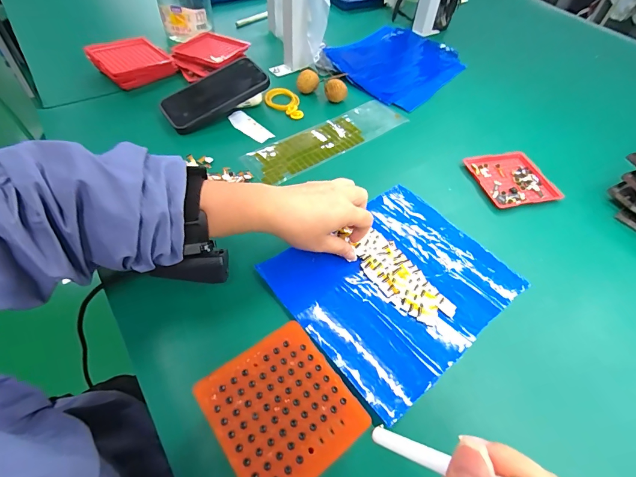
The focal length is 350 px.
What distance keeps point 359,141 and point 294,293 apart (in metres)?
0.27

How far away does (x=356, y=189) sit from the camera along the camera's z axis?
36.3cm

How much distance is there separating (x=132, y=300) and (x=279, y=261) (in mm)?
145

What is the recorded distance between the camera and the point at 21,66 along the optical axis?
6.202 ft

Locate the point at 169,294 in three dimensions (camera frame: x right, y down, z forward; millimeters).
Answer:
(-145, 54, 339)

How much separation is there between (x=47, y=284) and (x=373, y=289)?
0.918 feet

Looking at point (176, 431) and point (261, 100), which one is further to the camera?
point (261, 100)

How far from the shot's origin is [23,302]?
0.866 feet

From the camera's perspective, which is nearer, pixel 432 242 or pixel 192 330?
pixel 192 330

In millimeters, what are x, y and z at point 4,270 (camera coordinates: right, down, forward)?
(-217, 22, 239)

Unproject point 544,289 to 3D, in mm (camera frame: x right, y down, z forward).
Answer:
(243, 55, 372)

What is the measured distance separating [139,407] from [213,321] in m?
0.13

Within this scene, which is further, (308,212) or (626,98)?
(626,98)

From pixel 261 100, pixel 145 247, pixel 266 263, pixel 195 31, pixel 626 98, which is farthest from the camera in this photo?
pixel 626 98

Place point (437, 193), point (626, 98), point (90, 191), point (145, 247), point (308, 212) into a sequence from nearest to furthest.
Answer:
point (90, 191), point (145, 247), point (308, 212), point (437, 193), point (626, 98)

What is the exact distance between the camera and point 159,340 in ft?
1.01

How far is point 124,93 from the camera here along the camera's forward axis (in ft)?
1.76

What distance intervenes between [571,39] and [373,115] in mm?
659

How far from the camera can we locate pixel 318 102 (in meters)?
0.58

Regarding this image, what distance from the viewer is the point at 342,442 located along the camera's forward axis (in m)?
0.22

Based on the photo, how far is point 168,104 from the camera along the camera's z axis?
50.7 cm

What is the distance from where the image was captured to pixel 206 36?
2.035 feet

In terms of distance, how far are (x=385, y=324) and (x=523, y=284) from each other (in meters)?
0.16
